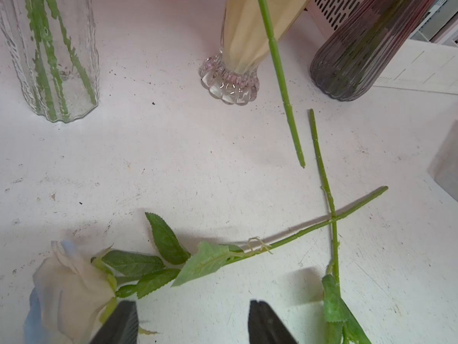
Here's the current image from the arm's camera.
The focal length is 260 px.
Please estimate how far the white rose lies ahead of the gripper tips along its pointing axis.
approximately 5.0 cm
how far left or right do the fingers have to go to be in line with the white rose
left by 7.4 cm
